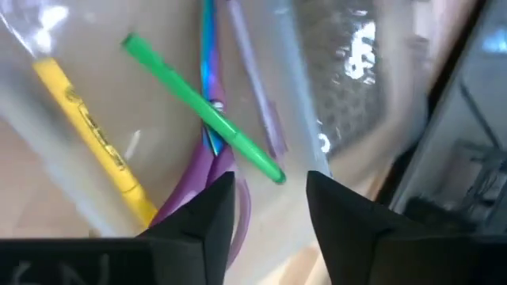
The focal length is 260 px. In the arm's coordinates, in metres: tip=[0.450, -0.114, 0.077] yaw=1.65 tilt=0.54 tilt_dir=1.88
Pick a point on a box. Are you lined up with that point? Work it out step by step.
Box: at (113, 96)
Spot straight below the gripper: (215, 149)
Error right in the image ≈ -0.054 m
Error up in the image ≈ 0.034 m
Image right, in the arm's axes = (cos(yaw), sin(yaw)) = (cos(1.65), sin(1.65)) = (-0.079, 0.997)
Image up, in the arm's axes = (-sin(yaw), cos(yaw)) = (-0.997, -0.079)
Move = error right · image right + error up · image up = -0.054 · (-0.079, 0.997) + 0.034 · (-0.997, -0.079) = (-0.030, -0.057) m
Target = tip + move = (0.450, -0.114) + (-0.030, -0.057) = (0.420, -0.171) m
Length of the move = √((-0.030)² + (-0.057)²) = 0.064 m
Lined up (within 0.02 m)? 0.064 ≥ 0.02, so no
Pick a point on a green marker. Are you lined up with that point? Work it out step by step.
Green marker: at (198, 107)
Spot straight below the gripper: (215, 149)
Error right in the image ≈ -0.012 m
Error up in the image ≈ 0.028 m
Image right, in the arm's axes = (cos(yaw), sin(yaw)) = (cos(1.65), sin(1.65)) = (-0.079, 0.997)
Image up, in the arm's axes = (-sin(yaw), cos(yaw)) = (-0.997, -0.079)
Move = error right · image right + error up · image up = -0.012 · (-0.079, 0.997) + 0.028 · (-0.997, -0.079) = (-0.027, -0.014) m
Target = tip + move = (0.450, -0.114) + (-0.027, -0.014) = (0.423, -0.128) m
Length of the move = √((-0.027)² + (-0.014)²) = 0.030 m
Lined up (within 0.02 m)? 0.030 ≥ 0.02, so no
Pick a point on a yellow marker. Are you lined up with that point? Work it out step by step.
Yellow marker: at (90, 135)
Spot straight below the gripper: (215, 149)
Error right in the image ≈ -0.068 m
Error up in the image ≈ 0.013 m
Image right, in the arm's axes = (cos(yaw), sin(yaw)) = (cos(1.65), sin(1.65)) = (-0.079, 0.997)
Image up, in the arm's axes = (-sin(yaw), cos(yaw)) = (-0.997, -0.079)
Move = error right · image right + error up · image up = -0.068 · (-0.079, 0.997) + 0.013 · (-0.997, -0.079) = (-0.008, -0.069) m
Target = tip + move = (0.450, -0.114) + (-0.008, -0.069) = (0.442, -0.183) m
Length of the move = √((-0.008)² + (-0.069)²) = 0.069 m
Lined up (within 0.02 m)? 0.069 ≥ 0.02, so no
